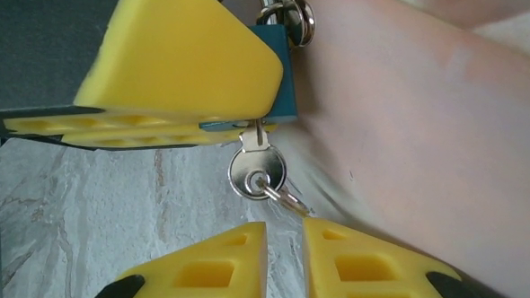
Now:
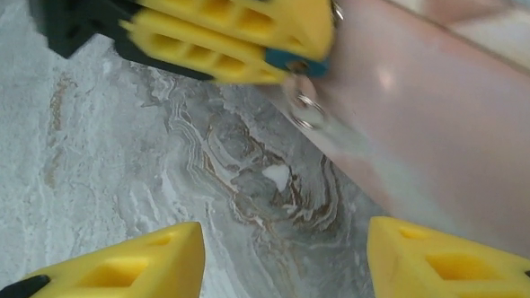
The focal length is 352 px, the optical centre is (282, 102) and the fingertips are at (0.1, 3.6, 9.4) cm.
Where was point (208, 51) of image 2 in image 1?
[151, 138]
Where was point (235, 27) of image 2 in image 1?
[131, 124]
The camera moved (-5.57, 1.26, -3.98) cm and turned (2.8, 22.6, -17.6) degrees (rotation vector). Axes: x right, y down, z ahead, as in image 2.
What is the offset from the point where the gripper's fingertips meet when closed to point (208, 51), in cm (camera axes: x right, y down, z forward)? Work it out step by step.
Match in image 1: (151, 138)
Lens distortion: small
With the camera's turn undone = (151, 138) rotated by (-2.8, -22.6, 17.6) degrees = (-55, 89)
Shift in x = -55 - 208 = -263 px
Pixels from centre = -55 - 282 = -337 px
Depth = (focal length × move right - pixels from centre × move ahead) / shift = (352 × (-5.57) - (-337) × (-3.98)) / (-263) = (-1960.64 - 1341.26) / (-263) = -3301.9 / (-263) = 12.6 cm
Right of the camera = (x - centre x) × depth / focal length = (208 - 282) × 12.6 / 352 = -2.6 cm
Down from the camera = (y - centre y) × depth / focal length = (51 - 102) × 12.6 / 352 = -1.8 cm
Offset = (right, down, depth) - fingertips = (-2.6, -1.8, 12.6) - (0.1, 3.6, 9.4) = (-2.7, -5.4, 3.2) cm
Would the fingertips close on that exact spot? no
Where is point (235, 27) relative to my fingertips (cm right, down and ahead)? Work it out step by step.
Match in image 1: (131, 124)
Lens distortion: small
With the camera's turn undone = (131, 124) rotated by (-2.8, -22.6, 17.6) degrees = (-81, 63)
Shift in x = -81 - 235 = -316 px
Pixels from centre = -81 - 282 = -363 px
Depth = (focal length × move right - pixels from centre × move ahead) / shift = (352 × (-5.57) - (-363) × (-3.98)) / (-316) = (-1960.64 - 1444.74) / (-316) = -3405.38 / (-316) = 10.8 cm
Right of the camera = (x - centre x) × depth / focal length = (235 - 282) × 10.8 / 352 = -1.4 cm
Down from the camera = (y - centre y) × depth / focal length = (27 - 102) × 10.8 / 352 = -2.3 cm
Offset = (right, down, depth) - fingertips = (-1.4, -2.3, 10.8) - (0.1, 3.6, 9.4) = (-1.5, -5.9, 1.4) cm
Would the fingertips close on that exact spot? no
